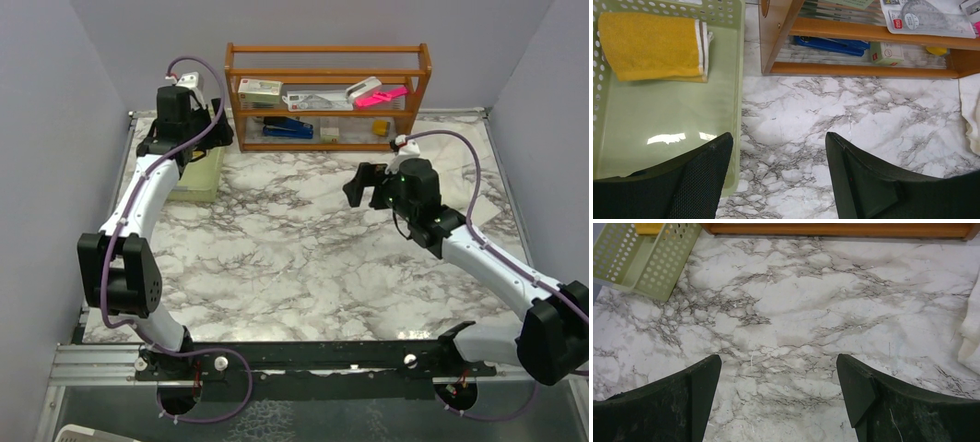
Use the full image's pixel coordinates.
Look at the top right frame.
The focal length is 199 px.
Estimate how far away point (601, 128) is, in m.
0.29
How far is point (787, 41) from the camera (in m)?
0.39
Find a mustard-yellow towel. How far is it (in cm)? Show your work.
Position in the image: (652, 46)
Edges: (652, 79), (653, 15)
Apparent size = √((653 − 652)² + (79 − 15)²) = 64 px
Actual size ≈ 9.3 cm
Distance = focal length × actual size ÷ apparent size = 199 × 9.3 ÷ 64 = 28.9 cm
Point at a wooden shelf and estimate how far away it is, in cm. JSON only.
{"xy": [866, 36], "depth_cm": 25.5}
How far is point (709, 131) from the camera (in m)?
0.34
